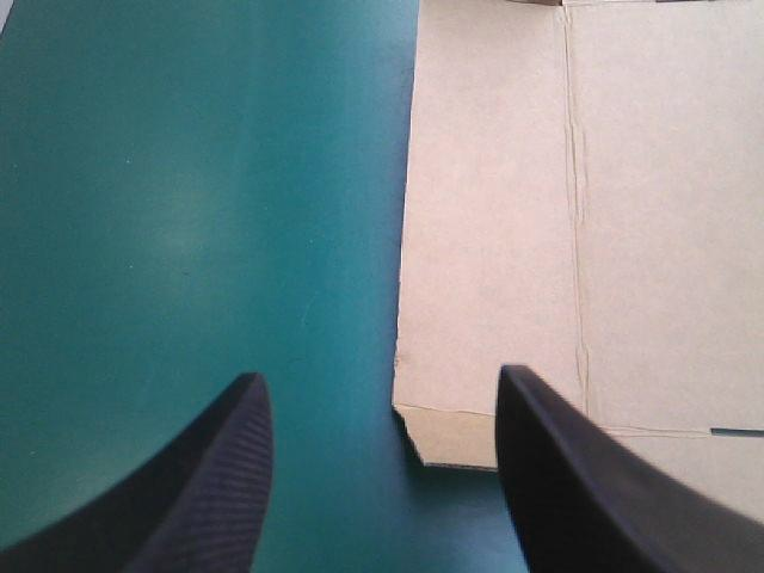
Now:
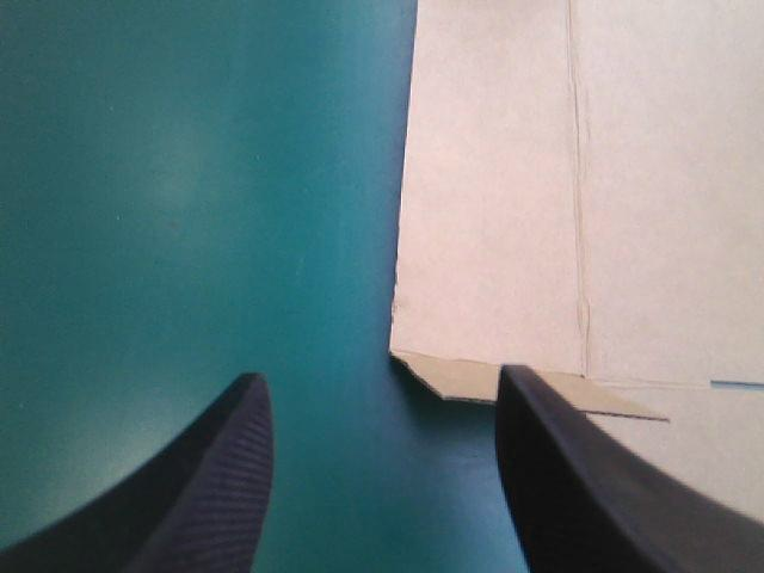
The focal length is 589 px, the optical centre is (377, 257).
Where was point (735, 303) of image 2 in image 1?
[734, 349]
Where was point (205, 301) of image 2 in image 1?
[212, 350]
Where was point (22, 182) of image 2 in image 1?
[39, 235]
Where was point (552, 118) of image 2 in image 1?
[548, 168]
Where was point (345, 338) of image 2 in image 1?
[348, 386]
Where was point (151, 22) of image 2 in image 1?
[165, 82]
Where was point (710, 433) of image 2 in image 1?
[713, 482]
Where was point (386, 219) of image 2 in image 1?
[387, 267]
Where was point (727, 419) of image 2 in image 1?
[729, 467]
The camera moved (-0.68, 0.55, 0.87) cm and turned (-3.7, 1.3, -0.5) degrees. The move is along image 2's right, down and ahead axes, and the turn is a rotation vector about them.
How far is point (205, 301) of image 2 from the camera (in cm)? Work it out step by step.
In image 1: (212, 350)
Lens distortion: small
With the camera's turn undone = (212, 350) rotated by (3.7, -1.3, 0.5) degrees = (198, 310)
Parallax in y = 310 − 301 = 9 px, too small to triangulate
Estimated depth ≈ 32.0 cm
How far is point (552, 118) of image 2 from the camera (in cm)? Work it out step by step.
In image 1: (548, 168)
Lens distortion: small
With the camera's turn undone = (548, 168) rotated by (3.7, -1.3, 0.5) degrees = (536, 131)
Parallax in x = 536 − 552 = -16 px
Pixels from centre = 536 − 377 = 159 px
Depth = (focal length × move right − pixels from centre × move ahead) ÷ parallax = (589 × (-0.68) − 159 × 0.87) ÷ (-16) = (-400.52 − 138.33) ÷ (-16) = -538.85 ÷ (-16) = 33.7 cm
